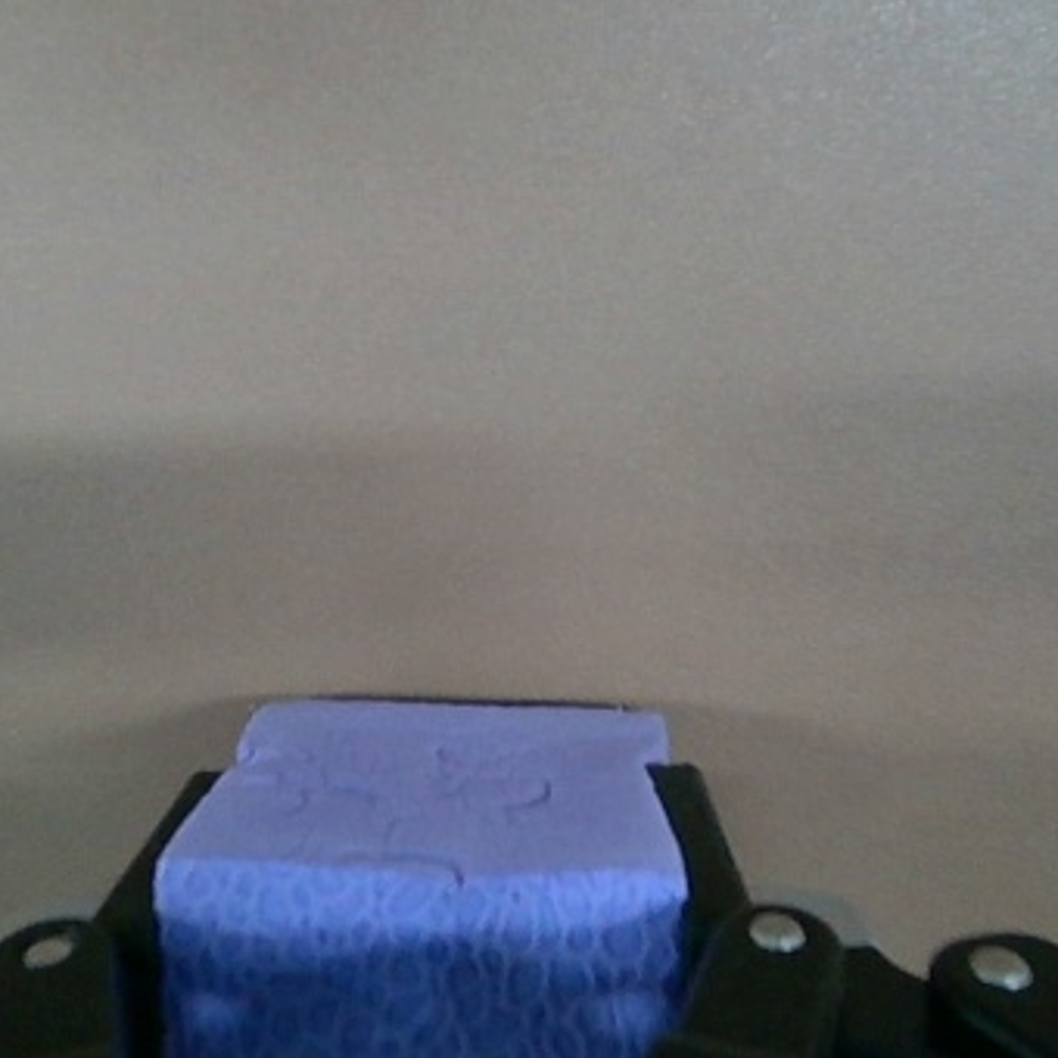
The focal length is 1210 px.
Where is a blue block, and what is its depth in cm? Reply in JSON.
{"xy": [418, 903], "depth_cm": 11.7}
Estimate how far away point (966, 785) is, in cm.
18.5
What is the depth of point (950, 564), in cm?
18.0
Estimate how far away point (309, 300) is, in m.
0.177
